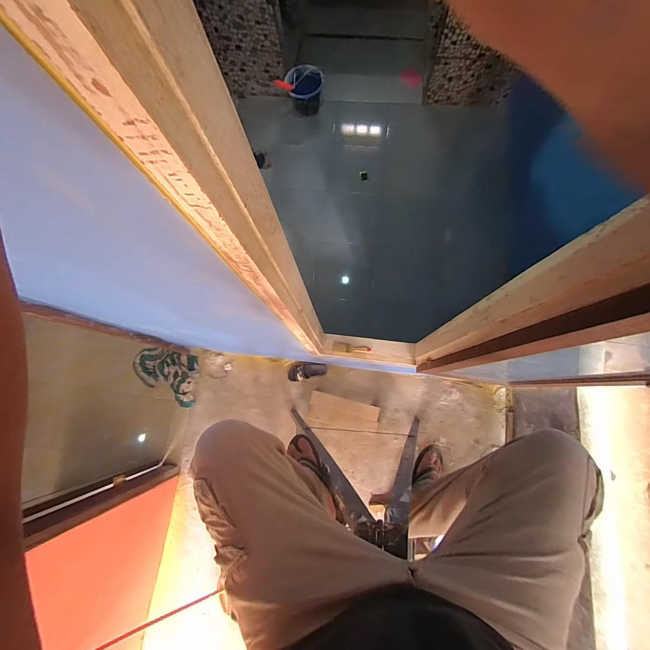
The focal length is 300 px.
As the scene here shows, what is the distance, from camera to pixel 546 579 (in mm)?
437

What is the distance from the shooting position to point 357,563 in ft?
1.534

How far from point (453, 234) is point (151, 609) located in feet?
9.334

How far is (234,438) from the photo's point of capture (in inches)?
21.29

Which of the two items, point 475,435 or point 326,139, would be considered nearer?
point 475,435

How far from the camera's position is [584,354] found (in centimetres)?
135.6

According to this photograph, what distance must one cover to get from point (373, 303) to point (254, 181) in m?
2.193

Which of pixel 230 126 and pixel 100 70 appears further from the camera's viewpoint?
pixel 230 126

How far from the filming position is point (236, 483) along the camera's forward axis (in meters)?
0.512

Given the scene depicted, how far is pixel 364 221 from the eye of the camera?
2294 millimetres

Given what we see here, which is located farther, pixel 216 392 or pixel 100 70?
pixel 216 392

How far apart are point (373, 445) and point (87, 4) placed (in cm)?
199.0

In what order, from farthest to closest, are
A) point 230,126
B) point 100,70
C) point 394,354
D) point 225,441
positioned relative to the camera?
1. point 394,354
2. point 225,441
3. point 230,126
4. point 100,70

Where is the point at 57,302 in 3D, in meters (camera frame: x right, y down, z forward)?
(-0.925, -0.078, 1.053)

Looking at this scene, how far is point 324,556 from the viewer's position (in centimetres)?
47.8

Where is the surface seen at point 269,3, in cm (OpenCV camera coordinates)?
(-32.8, -188.7, 178.8)

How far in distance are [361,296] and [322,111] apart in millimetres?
1447

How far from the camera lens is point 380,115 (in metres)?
2.229

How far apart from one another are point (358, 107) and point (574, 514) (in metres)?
2.589

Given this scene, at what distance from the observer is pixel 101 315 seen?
118.7 cm

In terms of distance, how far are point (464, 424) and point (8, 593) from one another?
2.128 metres

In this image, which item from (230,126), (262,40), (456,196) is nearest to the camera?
(230,126)

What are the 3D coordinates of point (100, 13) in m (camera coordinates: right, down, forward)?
(-0.118, -0.163, 0.160)
